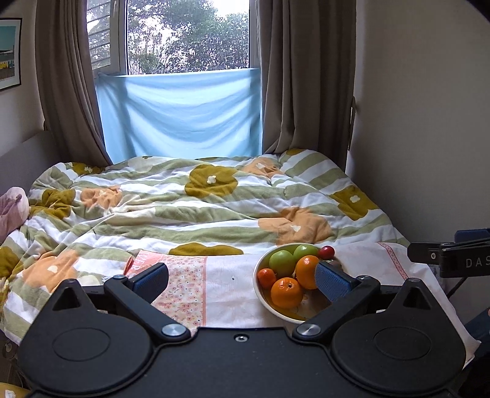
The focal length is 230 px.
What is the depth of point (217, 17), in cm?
110.4
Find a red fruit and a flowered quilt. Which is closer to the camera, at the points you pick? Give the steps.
Red fruit: pixel (266, 277), depth ≈ 40.6 cm
Flowered quilt: pixel (91, 219), depth ≈ 90.2 cm
Compare the depths: 40.6 < 90.2
Closer: red fruit
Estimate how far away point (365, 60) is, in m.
1.035
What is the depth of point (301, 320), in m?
0.359
